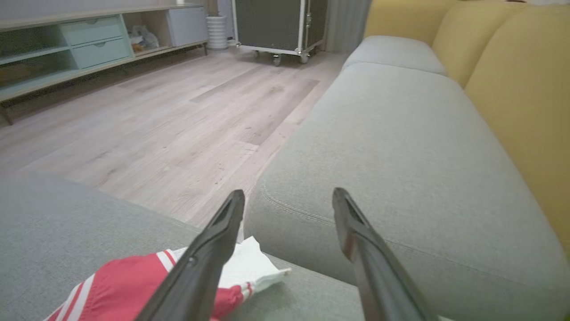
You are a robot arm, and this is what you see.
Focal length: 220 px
farther from viewpoint point (348, 24) vs point (508, 170): Point (348, 24).
point (205, 250) distance from point (330, 37): 335 centimeters.
point (205, 250) camera distance: 7 centimeters.
distance from camera to point (372, 171): 43 centimeters.
camera range to point (330, 37): 281 centimeters.
depth to point (451, 30): 139 centimeters.
